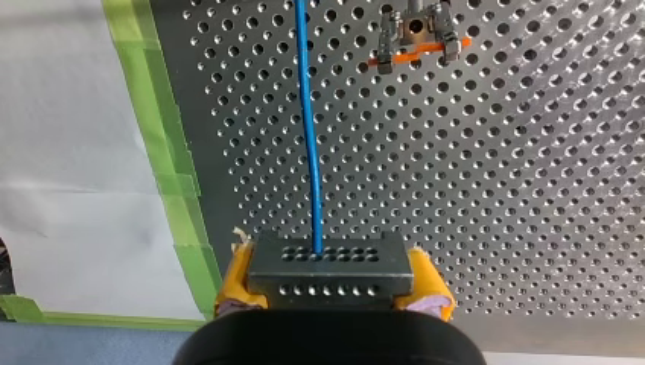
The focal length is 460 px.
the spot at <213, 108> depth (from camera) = 39.4 centimetres.
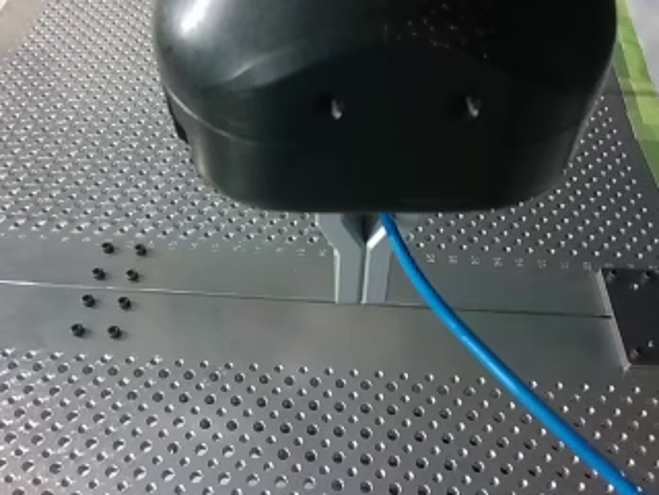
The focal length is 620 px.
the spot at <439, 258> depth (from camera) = 57.6 centimetres.
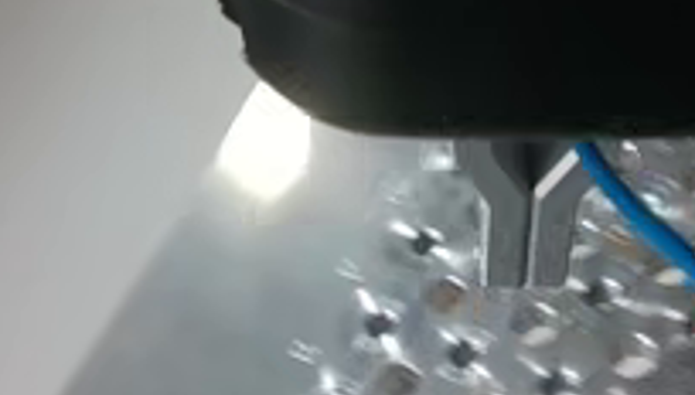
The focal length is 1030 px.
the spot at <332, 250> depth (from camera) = 22.3 centimetres.
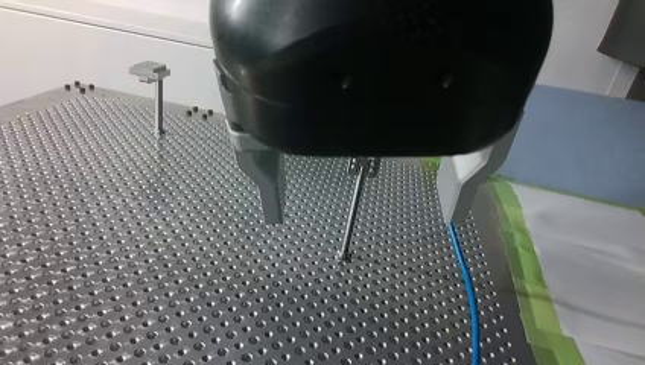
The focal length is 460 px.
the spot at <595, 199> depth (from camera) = 85.3 centimetres.
